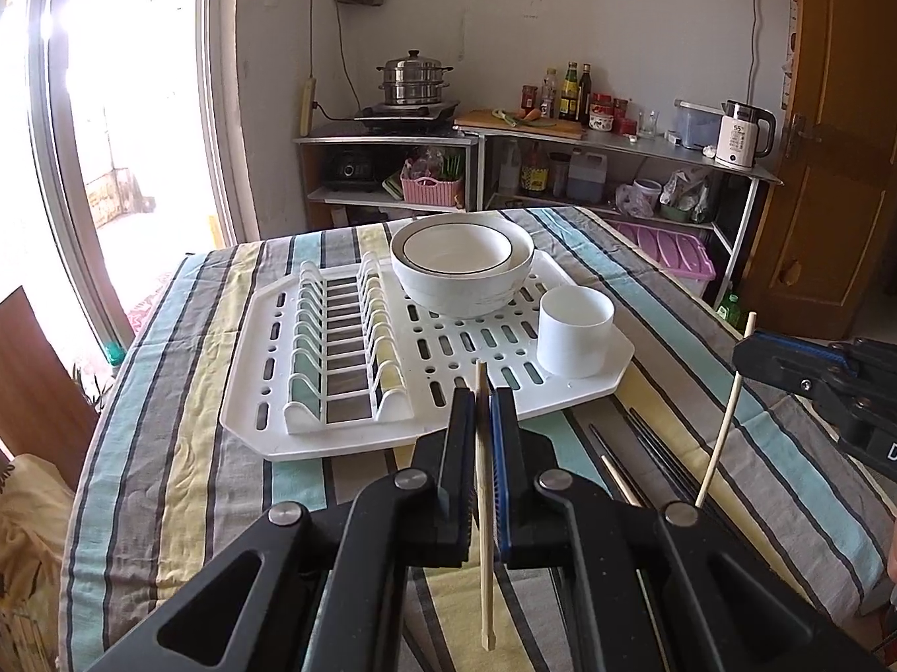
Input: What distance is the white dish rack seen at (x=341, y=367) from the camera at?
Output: 0.372 m
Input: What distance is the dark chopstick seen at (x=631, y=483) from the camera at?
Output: 0.279 m
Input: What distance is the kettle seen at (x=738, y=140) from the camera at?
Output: 1.131 m
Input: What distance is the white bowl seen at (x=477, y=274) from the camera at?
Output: 0.391 m
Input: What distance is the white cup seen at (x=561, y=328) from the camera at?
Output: 0.341 m
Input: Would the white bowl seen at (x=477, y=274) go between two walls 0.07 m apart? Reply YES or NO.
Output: NO
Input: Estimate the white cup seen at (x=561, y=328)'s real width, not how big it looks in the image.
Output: 0.065 m
